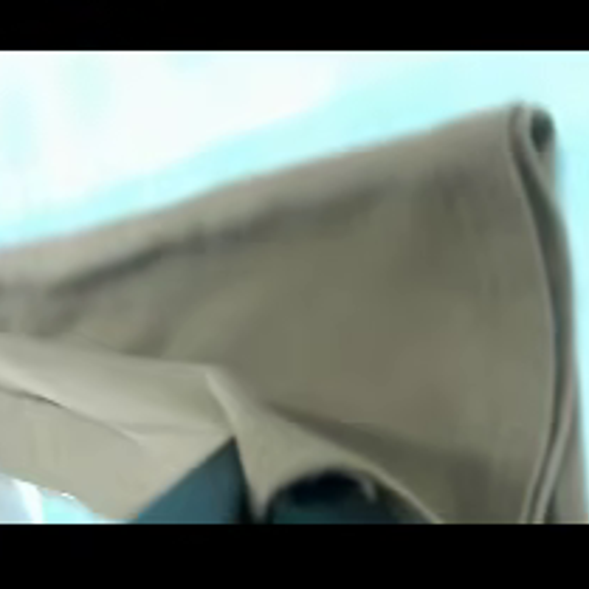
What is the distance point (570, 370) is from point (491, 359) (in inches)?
0.91

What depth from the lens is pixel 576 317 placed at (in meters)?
0.18

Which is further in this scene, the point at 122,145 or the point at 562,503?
the point at 122,145

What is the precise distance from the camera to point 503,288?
19.4 cm

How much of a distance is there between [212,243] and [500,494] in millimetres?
140

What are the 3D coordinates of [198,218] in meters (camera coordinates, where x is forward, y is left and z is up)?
(0.264, 0.039, 0.031)

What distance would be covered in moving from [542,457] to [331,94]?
0.424 feet

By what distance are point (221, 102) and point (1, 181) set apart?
0.662 ft

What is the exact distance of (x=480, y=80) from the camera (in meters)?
0.18

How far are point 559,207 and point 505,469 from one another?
8.0 centimetres

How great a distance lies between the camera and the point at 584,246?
172 mm

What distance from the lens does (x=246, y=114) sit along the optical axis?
239mm

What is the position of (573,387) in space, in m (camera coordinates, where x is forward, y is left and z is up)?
(0.183, -0.077, -0.026)

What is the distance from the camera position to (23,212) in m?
0.37

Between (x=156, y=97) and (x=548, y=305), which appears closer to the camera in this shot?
(x=548, y=305)

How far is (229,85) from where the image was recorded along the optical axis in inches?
9.51

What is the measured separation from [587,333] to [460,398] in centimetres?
4.4

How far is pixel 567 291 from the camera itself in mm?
178

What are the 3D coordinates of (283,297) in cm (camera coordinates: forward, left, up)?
(24.5, 0.4, -0.1)

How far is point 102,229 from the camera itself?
31.8cm
